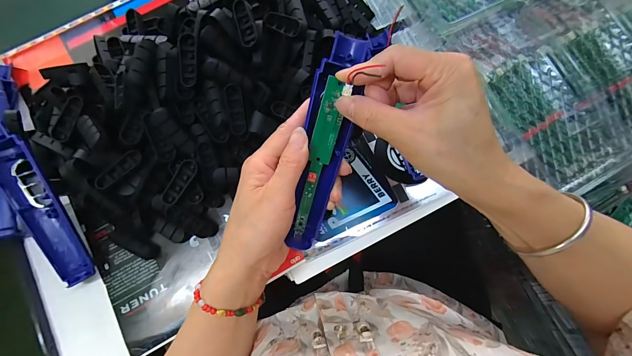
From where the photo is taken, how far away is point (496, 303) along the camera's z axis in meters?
0.643

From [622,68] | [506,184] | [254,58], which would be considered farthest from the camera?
[622,68]

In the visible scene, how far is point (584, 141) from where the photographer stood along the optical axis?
0.307m

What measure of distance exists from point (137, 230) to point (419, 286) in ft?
1.122

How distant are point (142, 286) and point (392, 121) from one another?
0.294m

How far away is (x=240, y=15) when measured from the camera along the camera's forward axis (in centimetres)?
28.6

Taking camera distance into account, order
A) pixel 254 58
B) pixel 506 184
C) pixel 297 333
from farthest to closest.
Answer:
1. pixel 254 58
2. pixel 297 333
3. pixel 506 184

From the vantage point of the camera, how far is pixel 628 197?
461 millimetres

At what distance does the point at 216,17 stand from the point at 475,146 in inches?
9.95

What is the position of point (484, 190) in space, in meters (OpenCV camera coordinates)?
(0.109, 0.008, 0.189)

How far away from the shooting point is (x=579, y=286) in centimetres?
21.9

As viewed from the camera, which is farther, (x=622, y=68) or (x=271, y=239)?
(x=622, y=68)

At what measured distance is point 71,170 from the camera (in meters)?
0.279

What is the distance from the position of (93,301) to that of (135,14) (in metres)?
0.315

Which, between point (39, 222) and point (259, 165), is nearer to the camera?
point (259, 165)

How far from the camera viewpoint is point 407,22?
0.344 m

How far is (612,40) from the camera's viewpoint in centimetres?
34.6

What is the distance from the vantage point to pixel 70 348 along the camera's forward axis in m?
0.294

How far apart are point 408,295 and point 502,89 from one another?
0.247 m

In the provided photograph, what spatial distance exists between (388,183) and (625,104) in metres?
0.282

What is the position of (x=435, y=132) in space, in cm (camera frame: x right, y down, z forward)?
(7.5, -2.9, 18.3)

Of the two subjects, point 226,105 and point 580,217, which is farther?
point 226,105

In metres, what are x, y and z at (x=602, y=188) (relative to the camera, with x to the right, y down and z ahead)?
(0.288, 0.010, 0.293)
